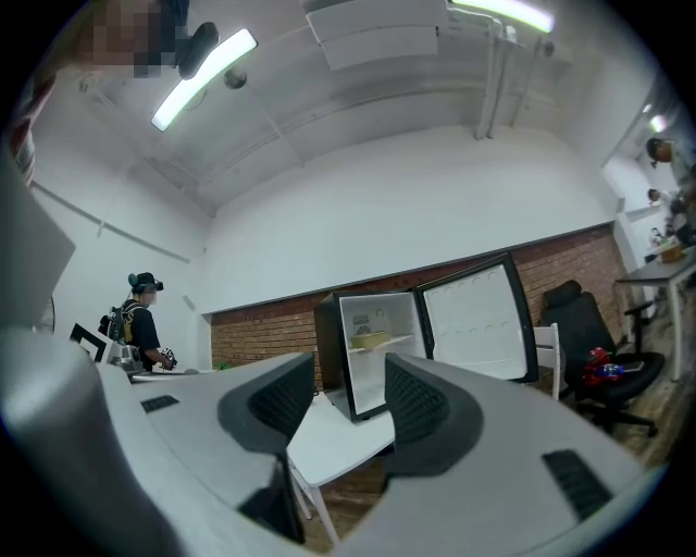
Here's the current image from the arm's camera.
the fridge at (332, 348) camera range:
0.6 meters
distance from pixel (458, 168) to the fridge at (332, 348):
1.8 meters
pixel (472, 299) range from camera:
0.5 meters
